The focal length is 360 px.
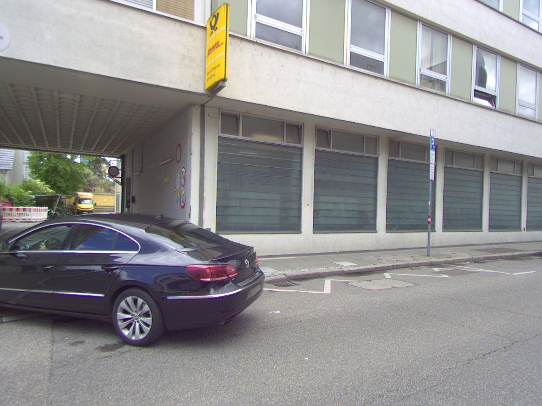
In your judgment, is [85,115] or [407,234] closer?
[85,115]

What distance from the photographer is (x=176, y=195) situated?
10.4m

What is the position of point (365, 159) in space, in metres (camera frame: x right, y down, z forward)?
(3.40, -1.50, 12.98)

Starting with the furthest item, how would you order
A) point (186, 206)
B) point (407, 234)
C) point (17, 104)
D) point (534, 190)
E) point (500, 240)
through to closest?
point (534, 190)
point (500, 240)
point (407, 234)
point (17, 104)
point (186, 206)

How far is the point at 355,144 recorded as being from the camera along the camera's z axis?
47.5 ft

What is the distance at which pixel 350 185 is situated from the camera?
1262 centimetres

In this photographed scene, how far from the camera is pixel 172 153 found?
10.9 metres

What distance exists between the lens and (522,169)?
1853 centimetres

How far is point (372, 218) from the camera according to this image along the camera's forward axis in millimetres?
13166

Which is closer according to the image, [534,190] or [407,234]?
[407,234]

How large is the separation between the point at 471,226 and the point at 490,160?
332cm

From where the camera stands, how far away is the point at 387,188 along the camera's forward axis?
1359 centimetres

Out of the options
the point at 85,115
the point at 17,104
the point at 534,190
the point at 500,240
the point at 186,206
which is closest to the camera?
the point at 186,206

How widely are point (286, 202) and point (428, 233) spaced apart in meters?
7.03

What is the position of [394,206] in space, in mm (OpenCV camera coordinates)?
(4778, 139, 13995)

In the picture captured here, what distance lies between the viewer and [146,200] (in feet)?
46.6

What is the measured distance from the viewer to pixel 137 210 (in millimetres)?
15667

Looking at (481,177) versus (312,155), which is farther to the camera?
(481,177)

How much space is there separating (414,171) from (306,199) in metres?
5.57

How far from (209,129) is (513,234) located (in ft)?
54.3

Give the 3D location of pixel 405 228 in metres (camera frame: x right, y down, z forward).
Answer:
(5.24, 0.97, 14.03)

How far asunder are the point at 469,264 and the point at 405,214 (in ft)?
13.2

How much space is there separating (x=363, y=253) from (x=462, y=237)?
7.39 m
